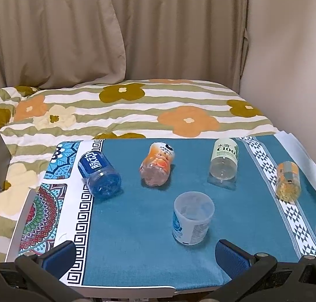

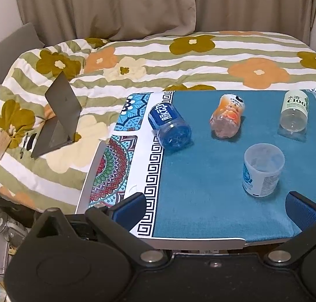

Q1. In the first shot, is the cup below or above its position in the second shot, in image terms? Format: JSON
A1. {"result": "below"}

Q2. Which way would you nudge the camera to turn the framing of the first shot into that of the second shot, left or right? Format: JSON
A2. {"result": "left"}

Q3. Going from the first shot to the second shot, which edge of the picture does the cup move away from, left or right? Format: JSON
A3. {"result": "left"}

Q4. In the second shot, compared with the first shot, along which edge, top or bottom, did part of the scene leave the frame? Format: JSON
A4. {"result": "top"}

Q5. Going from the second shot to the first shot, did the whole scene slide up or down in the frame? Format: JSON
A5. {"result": "down"}

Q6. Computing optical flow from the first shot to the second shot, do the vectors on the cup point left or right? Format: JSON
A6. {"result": "right"}

